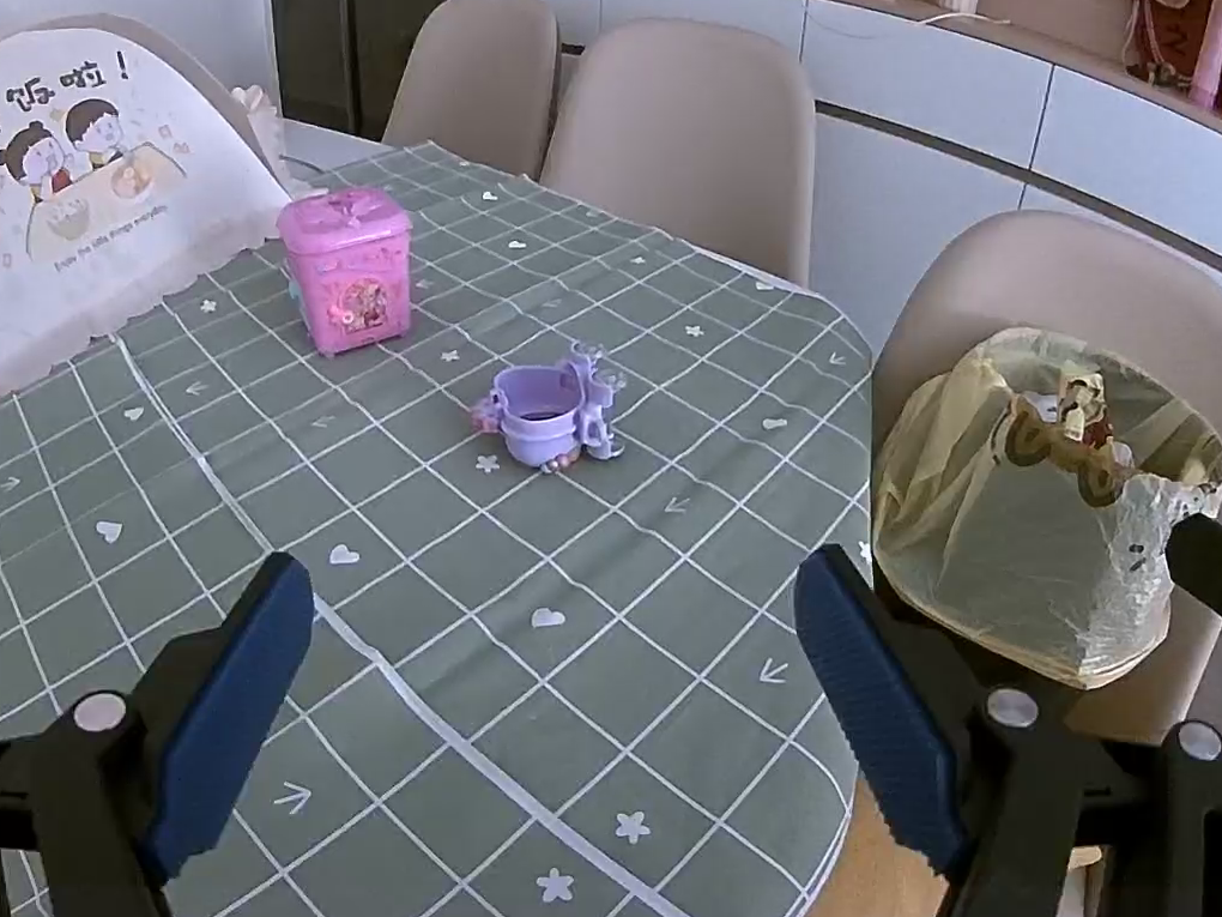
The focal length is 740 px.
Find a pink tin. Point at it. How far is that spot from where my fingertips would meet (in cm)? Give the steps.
Where the fingertips would meet: at (547, 567), depth ≈ 13.1 cm
Pink tin: at (349, 271), depth ≈ 45.7 cm
Forward = object depth − fingertip depth = 45.7 − 13.1 = 32.6 cm
Right of the fingertips ≈ -12.8 cm
Down from the fingertips ≈ -10.1 cm
Distance = √(forward² + right² + down²) = √(32.6² + (-12.8)² + (-10.1)²) = 36.5 cm
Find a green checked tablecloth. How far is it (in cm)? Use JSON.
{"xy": [343, 643], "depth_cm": 31.1}
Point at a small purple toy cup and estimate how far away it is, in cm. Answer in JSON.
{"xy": [552, 421], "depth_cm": 38.4}
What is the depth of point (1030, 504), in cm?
35.9
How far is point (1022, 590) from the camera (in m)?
0.365
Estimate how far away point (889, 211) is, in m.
1.125
